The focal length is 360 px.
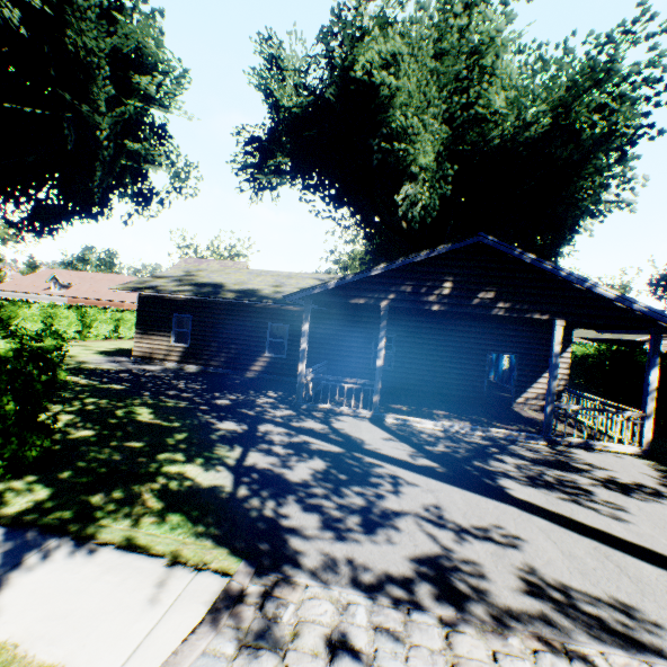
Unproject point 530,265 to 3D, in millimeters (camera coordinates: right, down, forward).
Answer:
(5747, -2003, 10689)

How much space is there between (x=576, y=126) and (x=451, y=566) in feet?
68.4

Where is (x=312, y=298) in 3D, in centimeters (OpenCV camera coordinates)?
(-70, -116, 1170)

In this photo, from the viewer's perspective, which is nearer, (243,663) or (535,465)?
(243,663)

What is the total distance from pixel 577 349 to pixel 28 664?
115ft

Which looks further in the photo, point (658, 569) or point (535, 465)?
point (535, 465)

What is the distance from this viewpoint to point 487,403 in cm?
1564

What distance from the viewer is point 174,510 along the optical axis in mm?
5075

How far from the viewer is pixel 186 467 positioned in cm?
654

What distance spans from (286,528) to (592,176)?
2043 cm

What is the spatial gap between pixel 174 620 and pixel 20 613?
4.25 ft

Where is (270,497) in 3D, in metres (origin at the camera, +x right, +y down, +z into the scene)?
(-1.01, 2.61, 5.76)

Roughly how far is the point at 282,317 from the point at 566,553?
45.2 ft

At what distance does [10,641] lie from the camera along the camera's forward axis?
110 inches

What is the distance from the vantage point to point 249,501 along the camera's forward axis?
5547mm

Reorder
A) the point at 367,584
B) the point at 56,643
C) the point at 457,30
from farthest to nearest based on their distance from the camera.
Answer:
the point at 457,30
the point at 367,584
the point at 56,643

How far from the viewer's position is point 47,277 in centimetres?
5897

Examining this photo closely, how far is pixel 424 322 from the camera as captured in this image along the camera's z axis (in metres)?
16.0

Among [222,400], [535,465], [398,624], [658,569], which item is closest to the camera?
[398,624]

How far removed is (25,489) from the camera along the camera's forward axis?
521 cm

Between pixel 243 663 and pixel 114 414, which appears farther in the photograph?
pixel 114 414

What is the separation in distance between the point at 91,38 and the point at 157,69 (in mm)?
3713

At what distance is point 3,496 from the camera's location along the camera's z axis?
4.98m
